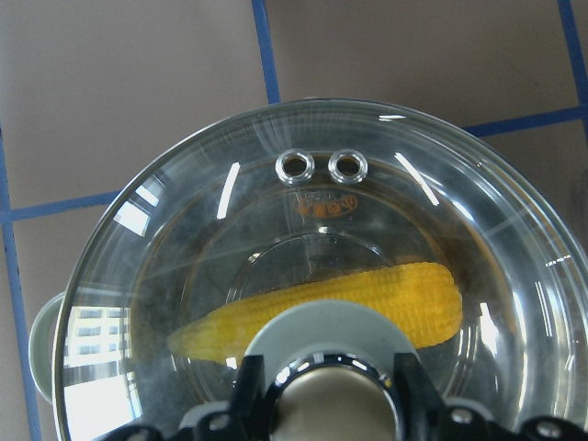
(1) What's the z-distance of point (369, 105) from the camera?
Solution: approximately 193 millimeters
(2) Which sits further from the lens, point (309, 83) or point (533, 254)?
Solution: point (309, 83)
(3) distance from camera to point (221, 216)?
Solution: approximately 230 millimeters
(4) What's the z-distance of point (222, 59) from the camera?
Solution: approximately 353 millimeters
(5) Find the distance between point (521, 265) and the camera.
Solution: approximately 204 millimeters
